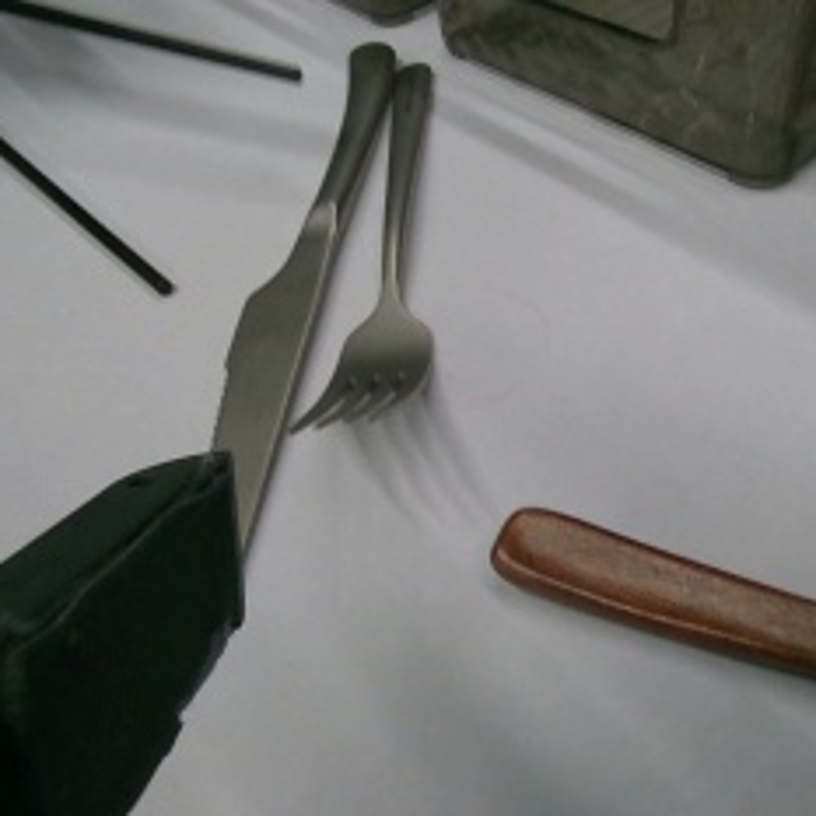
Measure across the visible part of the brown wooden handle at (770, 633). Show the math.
Physical span: about 1.2 cm
Endpoints: (763, 659), (784, 593)
Span in pixels = sqrt((784 - 763)^2 + (659 - 593)^2) = 69 px
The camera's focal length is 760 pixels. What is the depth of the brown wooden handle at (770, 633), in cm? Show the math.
Depth = focal length * physical span / span in pixels = 760 * 1.2 / 69 = 13.2 cm
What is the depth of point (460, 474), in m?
0.162
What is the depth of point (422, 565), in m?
0.150
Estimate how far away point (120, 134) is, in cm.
27.5
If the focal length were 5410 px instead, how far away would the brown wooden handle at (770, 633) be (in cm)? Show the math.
Depth = focal length * physical span / span in pixels = 5410 * 1.2 / 69 = 94.1 cm
